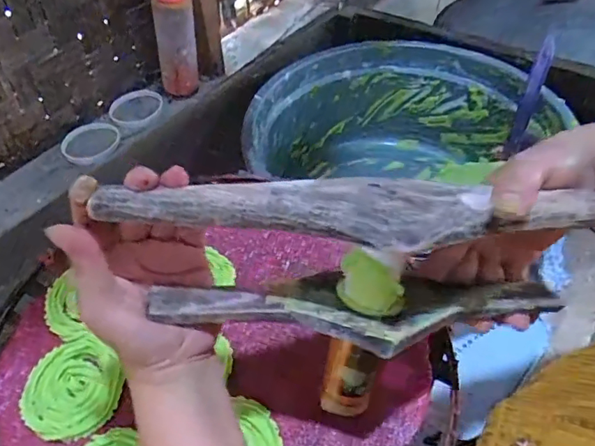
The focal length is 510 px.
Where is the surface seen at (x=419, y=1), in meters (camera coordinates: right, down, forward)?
(0.319, -0.585, 1.342)

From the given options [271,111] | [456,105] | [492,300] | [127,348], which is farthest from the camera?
[456,105]

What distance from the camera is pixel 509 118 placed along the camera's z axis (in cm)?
76.0

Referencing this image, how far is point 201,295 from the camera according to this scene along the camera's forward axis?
30.8 cm

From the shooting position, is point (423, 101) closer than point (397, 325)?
No

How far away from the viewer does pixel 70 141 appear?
0.77 meters

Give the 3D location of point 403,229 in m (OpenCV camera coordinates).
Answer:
(0.055, 0.003, 0.274)

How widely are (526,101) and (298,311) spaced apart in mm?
549

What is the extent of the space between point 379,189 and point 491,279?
0.13 m

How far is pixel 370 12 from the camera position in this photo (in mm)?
838

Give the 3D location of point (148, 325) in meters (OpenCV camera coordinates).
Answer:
(-0.084, 0.058, 0.283)

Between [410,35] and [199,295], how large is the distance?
65.2 cm

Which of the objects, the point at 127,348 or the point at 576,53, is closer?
the point at 127,348

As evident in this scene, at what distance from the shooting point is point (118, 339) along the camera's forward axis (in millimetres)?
278

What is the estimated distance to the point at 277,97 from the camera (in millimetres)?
737

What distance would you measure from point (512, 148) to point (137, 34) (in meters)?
0.59

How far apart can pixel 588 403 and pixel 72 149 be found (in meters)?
0.72

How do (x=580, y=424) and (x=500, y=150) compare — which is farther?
(x=500, y=150)

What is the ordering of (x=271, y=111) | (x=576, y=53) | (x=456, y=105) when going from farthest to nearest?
(x=576, y=53)
(x=456, y=105)
(x=271, y=111)

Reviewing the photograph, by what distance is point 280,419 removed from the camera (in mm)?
384

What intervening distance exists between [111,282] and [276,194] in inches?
4.04

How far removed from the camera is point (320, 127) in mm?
849

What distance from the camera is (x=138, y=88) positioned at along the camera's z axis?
0.83m
